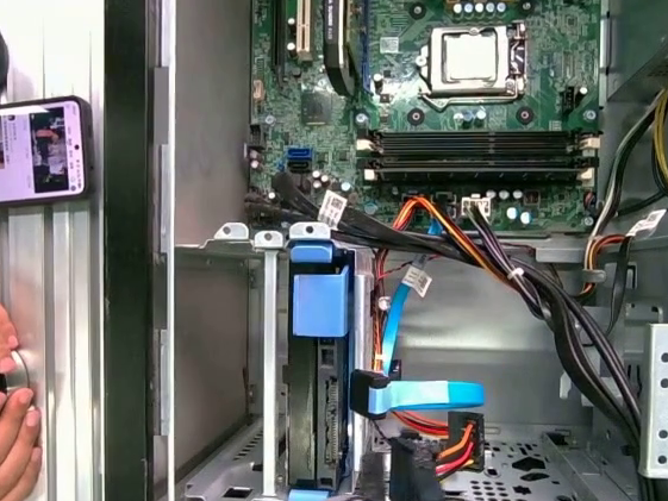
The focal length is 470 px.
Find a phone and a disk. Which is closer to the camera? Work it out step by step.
Phone: at (35, 149), depth ≈ 36.3 cm
Disk: at (318, 389), depth ≈ 20.4 cm
Comparison: 20.4 < 36.3
Closer: disk
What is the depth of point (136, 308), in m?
0.19
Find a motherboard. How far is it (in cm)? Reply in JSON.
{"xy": [463, 105], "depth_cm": 32.6}
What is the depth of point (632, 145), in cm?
31.0
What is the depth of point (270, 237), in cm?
20.2
